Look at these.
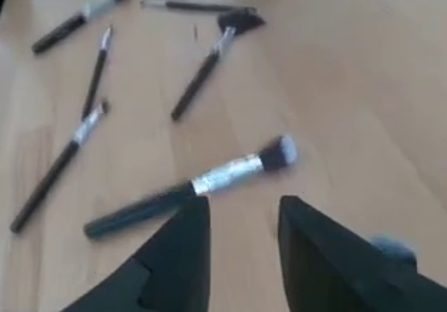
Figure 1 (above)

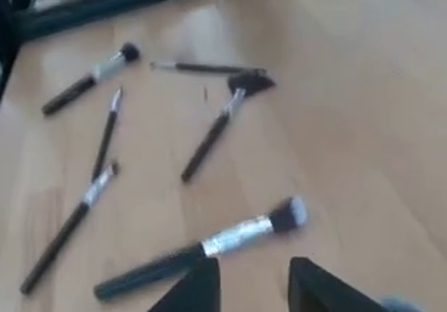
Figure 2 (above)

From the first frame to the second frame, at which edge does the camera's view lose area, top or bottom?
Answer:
bottom
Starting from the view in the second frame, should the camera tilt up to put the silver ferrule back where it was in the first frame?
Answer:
no
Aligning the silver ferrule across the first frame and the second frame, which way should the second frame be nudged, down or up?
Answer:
up
